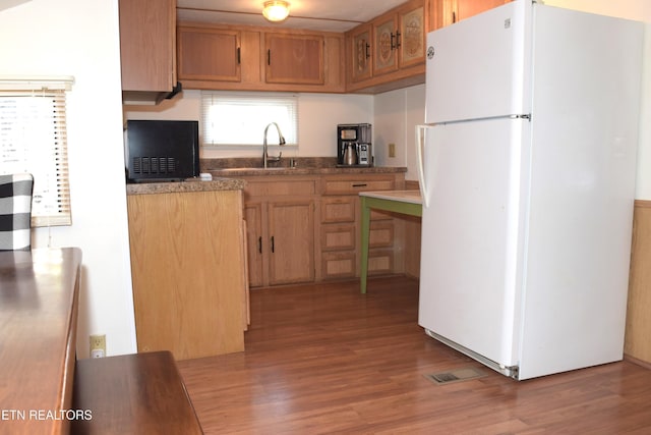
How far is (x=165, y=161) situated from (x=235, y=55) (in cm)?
191

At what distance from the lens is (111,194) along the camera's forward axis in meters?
2.41

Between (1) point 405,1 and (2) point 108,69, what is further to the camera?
(1) point 405,1

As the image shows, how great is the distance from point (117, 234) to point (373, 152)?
3.00 metres

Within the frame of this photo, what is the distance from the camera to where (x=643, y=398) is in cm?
222

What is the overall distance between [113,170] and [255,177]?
1730 millimetres

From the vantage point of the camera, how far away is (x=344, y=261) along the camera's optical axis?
445cm

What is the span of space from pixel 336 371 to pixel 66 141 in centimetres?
158

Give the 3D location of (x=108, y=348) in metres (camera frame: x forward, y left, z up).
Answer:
(2.47, 1.00, -0.60)

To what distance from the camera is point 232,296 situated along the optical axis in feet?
9.02

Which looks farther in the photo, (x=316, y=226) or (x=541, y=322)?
(x=316, y=226)

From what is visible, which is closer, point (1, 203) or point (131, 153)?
point (1, 203)

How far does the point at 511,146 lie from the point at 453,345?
1.10 m

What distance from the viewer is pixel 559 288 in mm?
2434

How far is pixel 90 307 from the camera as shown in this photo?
94.9 inches

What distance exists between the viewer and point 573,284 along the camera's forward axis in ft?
8.09

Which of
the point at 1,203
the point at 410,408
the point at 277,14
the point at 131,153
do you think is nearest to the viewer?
the point at 1,203

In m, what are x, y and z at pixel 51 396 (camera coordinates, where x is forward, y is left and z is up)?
(0.50, 0.26, -0.17)

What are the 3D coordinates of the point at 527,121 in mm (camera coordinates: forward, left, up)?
(2275, -853, 404)

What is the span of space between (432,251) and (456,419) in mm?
1007

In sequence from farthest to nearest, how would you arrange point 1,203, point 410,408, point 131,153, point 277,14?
point 277,14 → point 131,153 → point 410,408 → point 1,203

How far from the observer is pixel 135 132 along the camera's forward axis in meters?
2.61

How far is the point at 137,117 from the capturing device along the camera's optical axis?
14.0 ft
